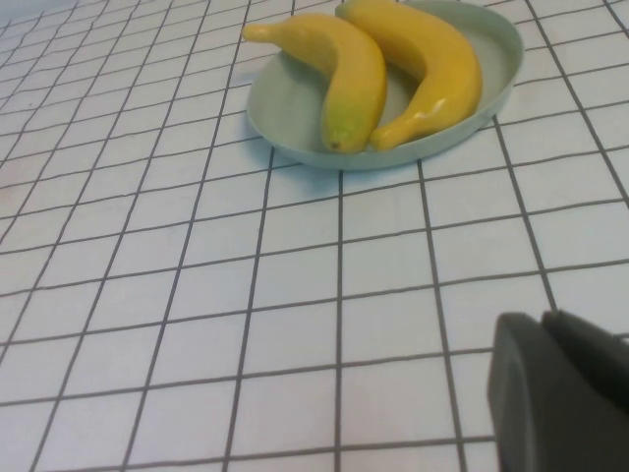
From this vantage point, how far off is pixel 374,186? (in inches) Just the number.
13.7
How far back from the lens is pixel 127,101? (in inches) Just the number.
20.3
What is the distance between the camera and pixel 600,194? (in inches) Just the number.
12.0
Find the depth of pixel 207,219. (in inches) Just the number.
14.6
How far is pixel 211,372 from me, looking through this camera? (in inches) Just the number.
11.3
If you stretched a string from pixel 211,372 straight to pixel 127,101, how long would it be? (in inches) Just the number.
12.4
